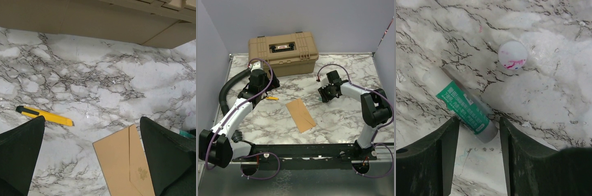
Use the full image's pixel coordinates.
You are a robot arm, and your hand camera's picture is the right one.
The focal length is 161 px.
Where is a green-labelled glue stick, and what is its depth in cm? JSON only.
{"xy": [465, 108], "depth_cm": 13.4}
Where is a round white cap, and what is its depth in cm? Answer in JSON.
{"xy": [512, 54], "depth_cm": 10.9}
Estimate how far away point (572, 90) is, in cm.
13.7
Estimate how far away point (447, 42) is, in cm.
12.8
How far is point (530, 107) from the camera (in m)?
0.146
